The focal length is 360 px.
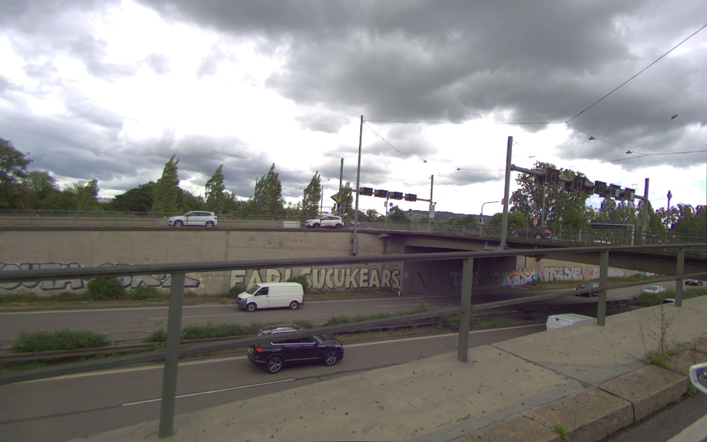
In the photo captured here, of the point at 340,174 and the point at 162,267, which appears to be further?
the point at 340,174

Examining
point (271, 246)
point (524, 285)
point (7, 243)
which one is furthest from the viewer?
point (524, 285)

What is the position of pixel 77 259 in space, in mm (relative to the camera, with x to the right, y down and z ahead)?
(-20763, 2520, 26973)

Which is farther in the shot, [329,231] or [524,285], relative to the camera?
[524,285]

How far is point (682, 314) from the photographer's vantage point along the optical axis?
5.25 m

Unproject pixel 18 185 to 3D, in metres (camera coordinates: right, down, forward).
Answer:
(-30.26, -3.25, 32.44)

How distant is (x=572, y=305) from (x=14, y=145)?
54.9 m

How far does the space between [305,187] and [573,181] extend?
31.0 m

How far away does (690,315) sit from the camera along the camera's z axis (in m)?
5.20

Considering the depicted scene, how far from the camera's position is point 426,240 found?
3851 cm

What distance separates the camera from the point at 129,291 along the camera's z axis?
2857 cm

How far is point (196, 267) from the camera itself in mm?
31149

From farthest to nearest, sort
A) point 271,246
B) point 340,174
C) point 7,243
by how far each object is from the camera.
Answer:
point 340,174, point 271,246, point 7,243

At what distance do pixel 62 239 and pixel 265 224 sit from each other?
18.7 m

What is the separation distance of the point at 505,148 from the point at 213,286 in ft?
88.4

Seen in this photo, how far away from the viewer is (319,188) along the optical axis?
48.9 meters

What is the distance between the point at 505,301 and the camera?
121 feet

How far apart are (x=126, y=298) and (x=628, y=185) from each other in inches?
1913

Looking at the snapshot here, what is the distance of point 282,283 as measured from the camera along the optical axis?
28.8 metres

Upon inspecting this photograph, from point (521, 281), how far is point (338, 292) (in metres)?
32.7

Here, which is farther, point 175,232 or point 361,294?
point 361,294

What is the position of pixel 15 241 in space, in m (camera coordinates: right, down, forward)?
(-23.73, 1.23, 25.27)

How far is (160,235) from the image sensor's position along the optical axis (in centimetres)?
2976
